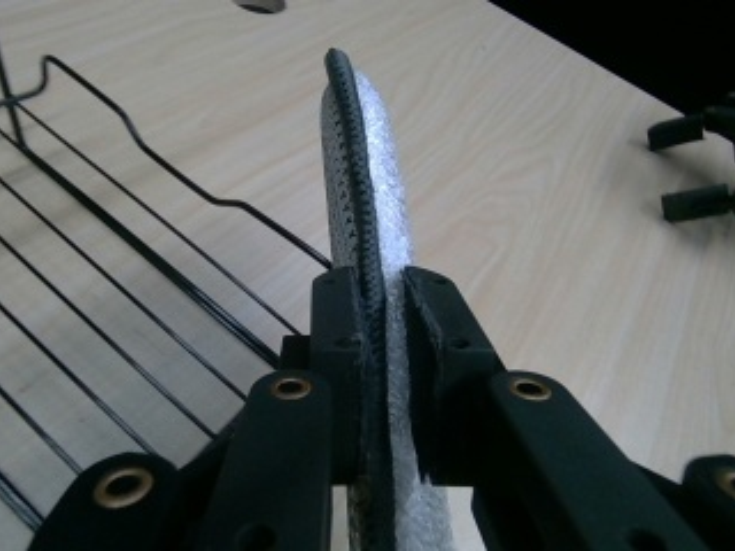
**Question:** distance the point at x=653, y=414 and the rack located at x=19, y=230
a) 767mm b) 513mm c) 343mm d) 230mm
**Answer:** c

**Question:** Could you estimate how far the insole located at x=361, y=161 is from the camera?
a) 29mm b) 123mm c) 60mm
**Answer:** b

**Question:** 150mm — is the rack located at x=19, y=230 closer than that to the camera?
a) No b) Yes
**Answer:** a

**Question:** Is the point at x=200, y=389 out past 500mm from the camera?
a) No b) Yes
**Answer:** a

**Question:** Out of the point at x=582, y=235 and the point at x=173, y=113, which one is the farther away?
a) the point at x=582, y=235 b) the point at x=173, y=113
**Answer:** a

**Question:** What's the camera depth reading for the point at x=377, y=150?
a) 132mm b) 261mm
**Answer:** a

**Question:** How distant is the insole located at x=361, y=161 from the point at x=531, y=315?
a) 376mm b) 1241mm c) 207mm d) 683mm
**Answer:** c

